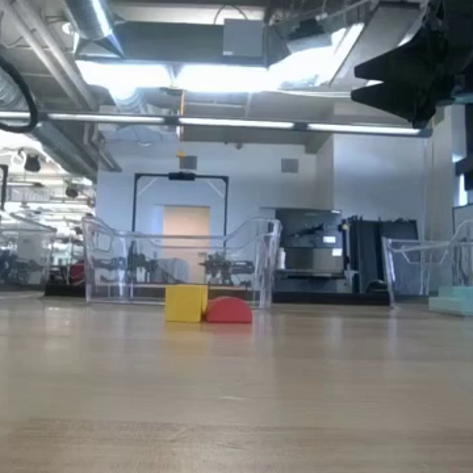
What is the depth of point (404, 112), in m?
0.498
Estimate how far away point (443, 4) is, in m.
0.387
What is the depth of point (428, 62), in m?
0.407
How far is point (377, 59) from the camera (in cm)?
43.9
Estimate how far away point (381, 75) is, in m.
0.436
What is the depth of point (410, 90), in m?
0.496
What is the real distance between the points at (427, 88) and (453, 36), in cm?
12.4
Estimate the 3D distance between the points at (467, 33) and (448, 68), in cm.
3.2
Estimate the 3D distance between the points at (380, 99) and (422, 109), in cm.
8.1
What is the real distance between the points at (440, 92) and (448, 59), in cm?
10.6
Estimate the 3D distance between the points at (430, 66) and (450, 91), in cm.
6.0
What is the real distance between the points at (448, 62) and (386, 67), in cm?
6.6
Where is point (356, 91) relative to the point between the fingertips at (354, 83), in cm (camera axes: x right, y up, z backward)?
1.1, -0.1, -2.4
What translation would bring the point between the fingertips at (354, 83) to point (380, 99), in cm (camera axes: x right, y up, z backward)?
3.7, -1.1, -1.9
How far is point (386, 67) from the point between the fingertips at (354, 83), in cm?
4.8
